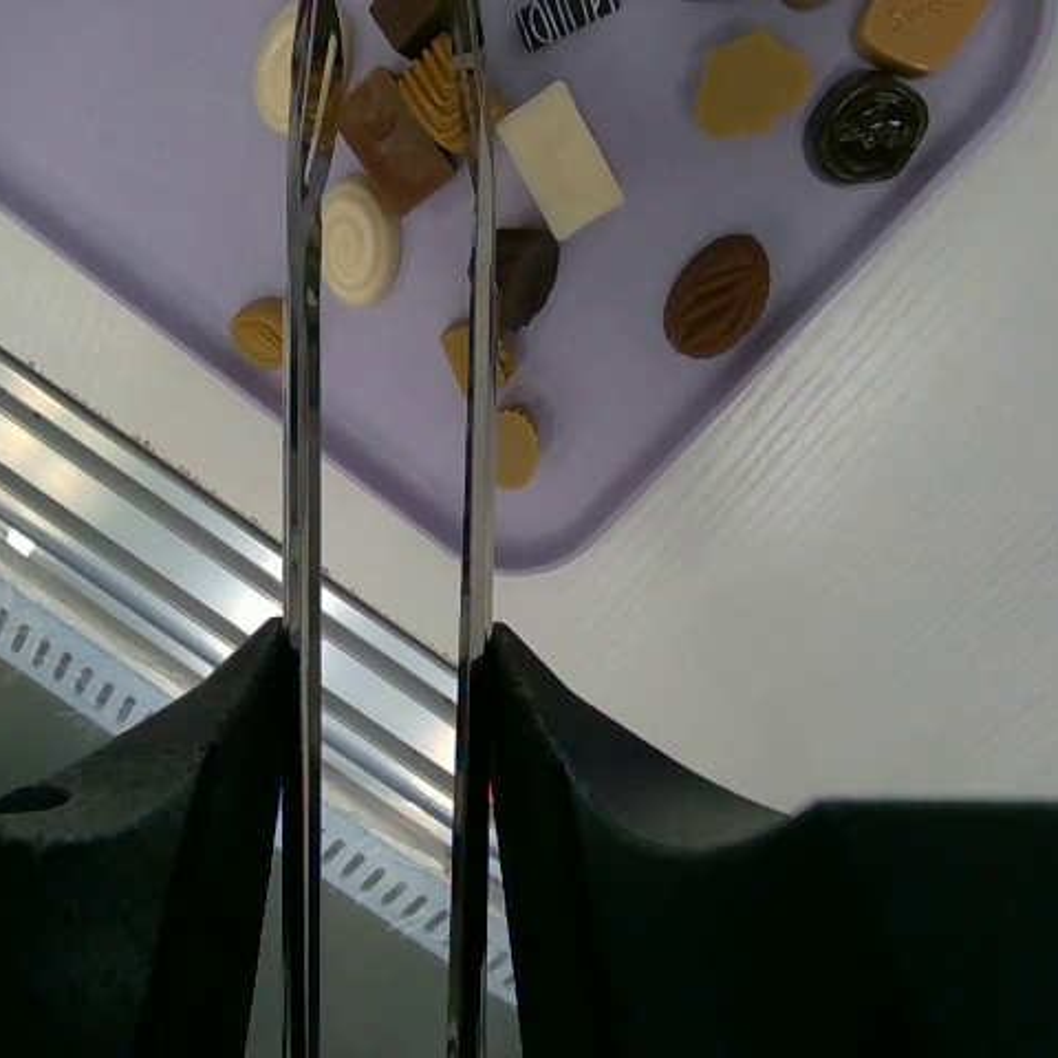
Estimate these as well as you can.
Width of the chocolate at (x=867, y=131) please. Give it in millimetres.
26
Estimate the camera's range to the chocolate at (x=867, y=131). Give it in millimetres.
214
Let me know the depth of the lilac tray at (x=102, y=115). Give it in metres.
0.271
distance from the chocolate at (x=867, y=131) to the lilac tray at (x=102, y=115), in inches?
8.7
